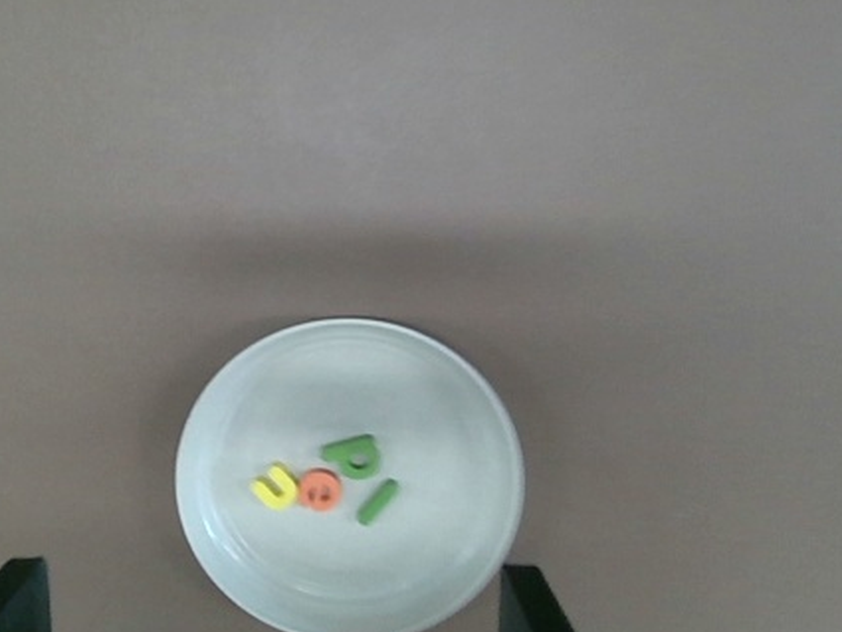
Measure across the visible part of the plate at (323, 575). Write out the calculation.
Physical size: about 19.8 cm
Edges: (177, 481), (522, 481)
Size in pixels = 522 - 177 = 345 px
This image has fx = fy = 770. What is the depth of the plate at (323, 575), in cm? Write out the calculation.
Distance from the camera = focal length * physical size / size in pixels = 770 * 19.8 / 345 = 44.2 cm
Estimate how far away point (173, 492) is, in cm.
47.2
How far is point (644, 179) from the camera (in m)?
0.426
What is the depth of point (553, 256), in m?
0.436
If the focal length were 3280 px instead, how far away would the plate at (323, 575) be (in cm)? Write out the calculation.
Distance from the camera = focal length * physical size / size in pixels = 3280 * 19.8 / 345 = 188.2 cm
